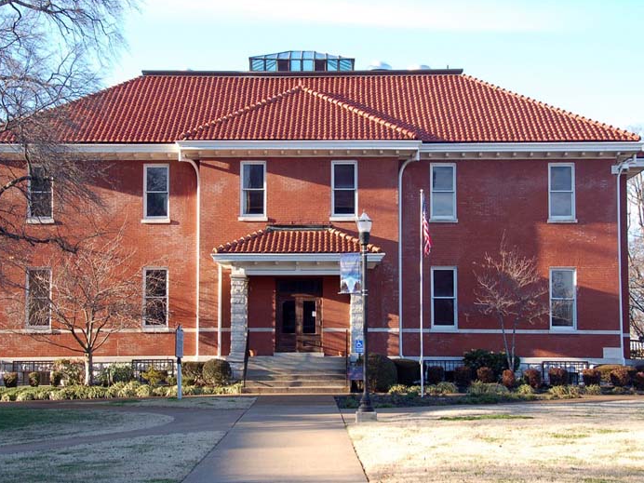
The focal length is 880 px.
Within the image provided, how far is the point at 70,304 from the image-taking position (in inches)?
1131

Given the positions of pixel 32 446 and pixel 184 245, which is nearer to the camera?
pixel 32 446

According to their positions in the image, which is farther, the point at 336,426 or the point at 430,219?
the point at 430,219

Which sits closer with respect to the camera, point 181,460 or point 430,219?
point 181,460

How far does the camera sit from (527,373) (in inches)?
1089

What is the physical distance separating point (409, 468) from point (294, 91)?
2305 cm

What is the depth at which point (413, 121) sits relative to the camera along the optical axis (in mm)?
32926

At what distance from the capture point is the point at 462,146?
1221 inches

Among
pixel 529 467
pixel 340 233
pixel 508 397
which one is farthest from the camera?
pixel 340 233

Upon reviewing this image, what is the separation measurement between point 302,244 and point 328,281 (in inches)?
79.8

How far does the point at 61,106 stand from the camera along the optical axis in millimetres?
19204

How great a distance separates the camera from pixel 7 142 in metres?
19.8

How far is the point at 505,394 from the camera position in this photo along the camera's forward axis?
24905 mm

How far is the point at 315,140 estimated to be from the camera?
1172 inches

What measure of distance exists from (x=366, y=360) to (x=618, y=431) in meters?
5.56

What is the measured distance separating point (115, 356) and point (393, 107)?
557 inches

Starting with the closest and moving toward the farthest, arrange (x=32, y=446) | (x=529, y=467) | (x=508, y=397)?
(x=529, y=467) → (x=32, y=446) → (x=508, y=397)

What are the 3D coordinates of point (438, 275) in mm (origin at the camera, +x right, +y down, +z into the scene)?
(4190, 1236, 31602)

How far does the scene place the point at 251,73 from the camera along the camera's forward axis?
121 ft

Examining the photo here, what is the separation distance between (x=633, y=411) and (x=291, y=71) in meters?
22.4

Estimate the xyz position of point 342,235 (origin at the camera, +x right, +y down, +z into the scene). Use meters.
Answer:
(0.70, -0.19, 29.44)

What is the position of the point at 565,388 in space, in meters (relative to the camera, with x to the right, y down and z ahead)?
(7.19, 4.34, 26.09)

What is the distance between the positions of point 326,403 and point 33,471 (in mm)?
11679
